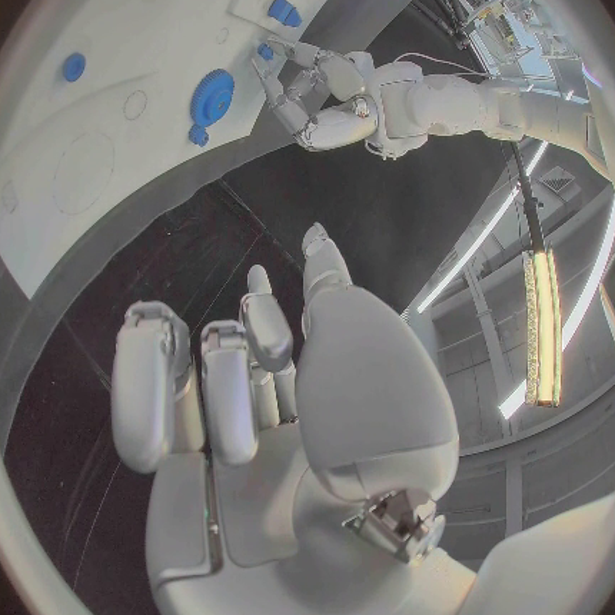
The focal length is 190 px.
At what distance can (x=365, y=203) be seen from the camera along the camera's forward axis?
846mm

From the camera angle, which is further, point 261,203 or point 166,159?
point 261,203

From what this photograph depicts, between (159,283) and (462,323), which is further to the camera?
(462,323)

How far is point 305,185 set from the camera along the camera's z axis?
0.81 meters

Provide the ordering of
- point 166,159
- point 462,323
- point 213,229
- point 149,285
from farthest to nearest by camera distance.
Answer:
1. point 462,323
2. point 213,229
3. point 149,285
4. point 166,159

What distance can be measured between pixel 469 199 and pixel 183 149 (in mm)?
1205

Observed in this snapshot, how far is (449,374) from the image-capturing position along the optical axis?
2.33 m

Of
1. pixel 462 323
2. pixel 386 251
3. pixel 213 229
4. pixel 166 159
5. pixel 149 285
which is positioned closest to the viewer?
pixel 166 159

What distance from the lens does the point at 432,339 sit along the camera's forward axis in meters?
2.58

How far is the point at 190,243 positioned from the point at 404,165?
3.146 feet

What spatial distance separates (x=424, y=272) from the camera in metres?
1.04

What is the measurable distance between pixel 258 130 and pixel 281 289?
0.65 m

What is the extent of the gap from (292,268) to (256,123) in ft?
2.35

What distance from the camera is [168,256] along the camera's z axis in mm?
619

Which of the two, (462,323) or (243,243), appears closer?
(243,243)

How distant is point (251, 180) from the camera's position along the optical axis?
796 mm

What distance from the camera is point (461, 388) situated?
2.09m

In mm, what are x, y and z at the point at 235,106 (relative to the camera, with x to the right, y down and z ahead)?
(-109, -238, 217)

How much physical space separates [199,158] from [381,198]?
815 millimetres

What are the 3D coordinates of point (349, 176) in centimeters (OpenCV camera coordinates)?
(18.7, -47.0, 78.0)

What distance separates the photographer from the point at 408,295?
1.15m

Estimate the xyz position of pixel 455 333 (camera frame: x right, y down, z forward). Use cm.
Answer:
(231.6, 33.6, 249.3)

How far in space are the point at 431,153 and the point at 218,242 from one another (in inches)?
39.88
